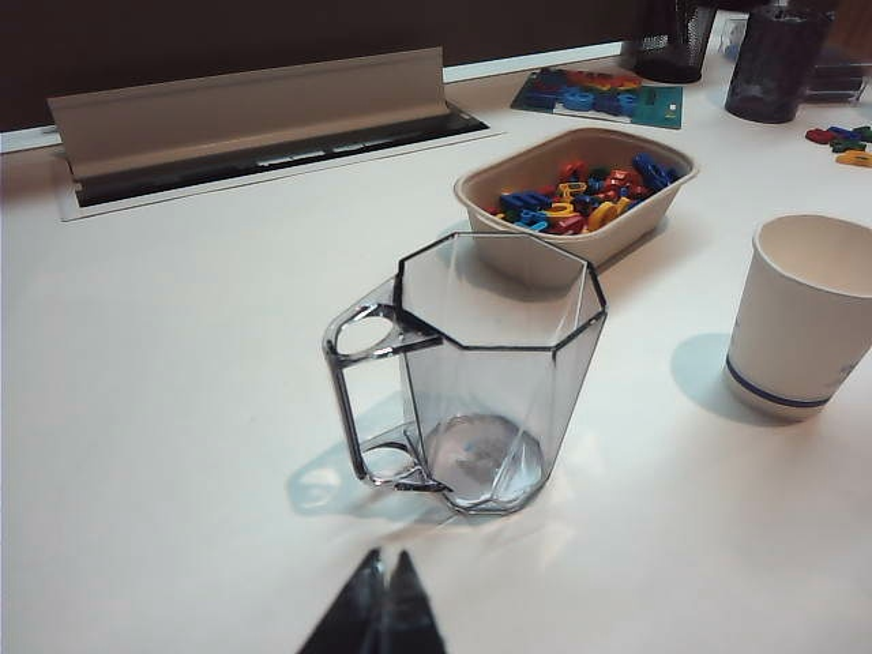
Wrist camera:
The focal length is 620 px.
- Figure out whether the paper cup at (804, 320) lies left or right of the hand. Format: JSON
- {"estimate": "right"}
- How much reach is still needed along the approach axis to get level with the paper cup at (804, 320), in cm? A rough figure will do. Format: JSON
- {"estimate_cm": 18}
